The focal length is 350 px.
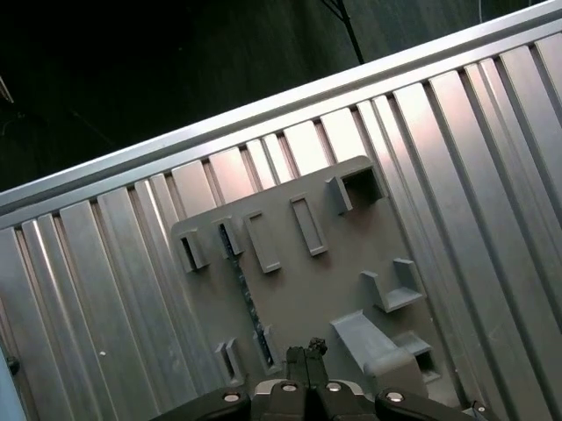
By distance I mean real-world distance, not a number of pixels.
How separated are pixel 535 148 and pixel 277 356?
0.330m

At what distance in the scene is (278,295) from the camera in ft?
1.100

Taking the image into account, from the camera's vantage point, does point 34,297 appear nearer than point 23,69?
Yes

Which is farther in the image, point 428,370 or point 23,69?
point 23,69

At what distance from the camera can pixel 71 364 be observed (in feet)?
1.096

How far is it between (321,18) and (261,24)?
21.4cm

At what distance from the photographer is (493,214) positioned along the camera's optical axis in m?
0.347

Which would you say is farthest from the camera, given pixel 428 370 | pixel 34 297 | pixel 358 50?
pixel 358 50

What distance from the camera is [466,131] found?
1.156ft

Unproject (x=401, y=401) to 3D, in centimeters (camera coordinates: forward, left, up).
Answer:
(10.5, -3.7, -5.7)

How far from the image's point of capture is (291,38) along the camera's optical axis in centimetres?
121.2

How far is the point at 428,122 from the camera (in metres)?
0.352

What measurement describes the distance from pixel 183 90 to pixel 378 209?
1.035 m

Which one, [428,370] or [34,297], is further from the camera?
[34,297]

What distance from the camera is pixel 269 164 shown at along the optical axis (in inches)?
13.75

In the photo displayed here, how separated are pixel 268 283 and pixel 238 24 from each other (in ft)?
3.779

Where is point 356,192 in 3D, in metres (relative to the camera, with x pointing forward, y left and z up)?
(0.342, -0.075, 0.022)

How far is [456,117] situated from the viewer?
354mm

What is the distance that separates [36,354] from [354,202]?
1.126 feet

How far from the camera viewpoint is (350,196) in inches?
13.47

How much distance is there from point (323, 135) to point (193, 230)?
160 millimetres

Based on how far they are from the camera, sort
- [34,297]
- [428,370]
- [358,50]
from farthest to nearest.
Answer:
[358,50] > [34,297] > [428,370]

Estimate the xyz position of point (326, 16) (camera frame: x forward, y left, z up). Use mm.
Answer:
(1219, -164, 704)
